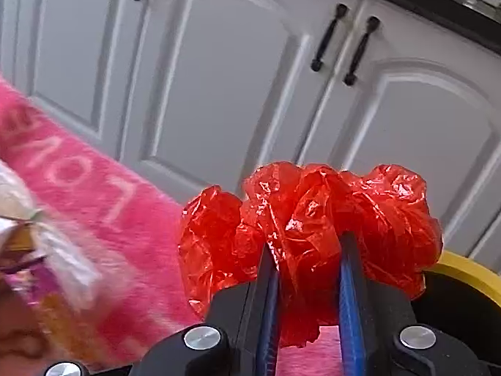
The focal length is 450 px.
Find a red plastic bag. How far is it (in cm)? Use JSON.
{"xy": [294, 210], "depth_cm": 12.5}
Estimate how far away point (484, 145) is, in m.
0.754
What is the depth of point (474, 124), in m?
0.745
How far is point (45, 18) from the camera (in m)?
0.925
